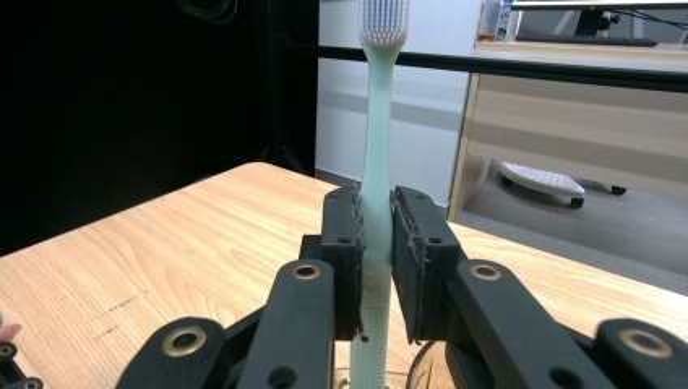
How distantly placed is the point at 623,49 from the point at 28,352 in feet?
5.155

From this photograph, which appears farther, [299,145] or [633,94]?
[299,145]

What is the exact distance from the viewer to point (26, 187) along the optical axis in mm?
1048

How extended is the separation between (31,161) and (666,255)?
90.51 inches

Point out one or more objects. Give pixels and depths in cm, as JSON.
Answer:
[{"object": "pale green toothbrush", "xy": [377, 146], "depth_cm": 10.0}]

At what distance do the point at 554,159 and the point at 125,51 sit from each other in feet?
5.046

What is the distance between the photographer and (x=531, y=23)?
65.26 inches

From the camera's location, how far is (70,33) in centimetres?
102.1

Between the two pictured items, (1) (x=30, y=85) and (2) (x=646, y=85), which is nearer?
(2) (x=646, y=85)

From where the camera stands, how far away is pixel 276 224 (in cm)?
39.3

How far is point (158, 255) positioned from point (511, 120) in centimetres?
132.8

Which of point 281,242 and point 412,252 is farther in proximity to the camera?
point 281,242

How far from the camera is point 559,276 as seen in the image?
12.69 inches

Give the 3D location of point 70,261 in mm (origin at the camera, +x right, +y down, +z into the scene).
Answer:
(-253, 63, 325)

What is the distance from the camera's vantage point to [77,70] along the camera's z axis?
41.55 inches

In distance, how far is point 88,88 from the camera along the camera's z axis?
109.0 cm

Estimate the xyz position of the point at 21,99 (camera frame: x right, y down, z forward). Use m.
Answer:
(-0.898, -0.265, 0.979)

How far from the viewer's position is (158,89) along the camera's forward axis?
125.7cm
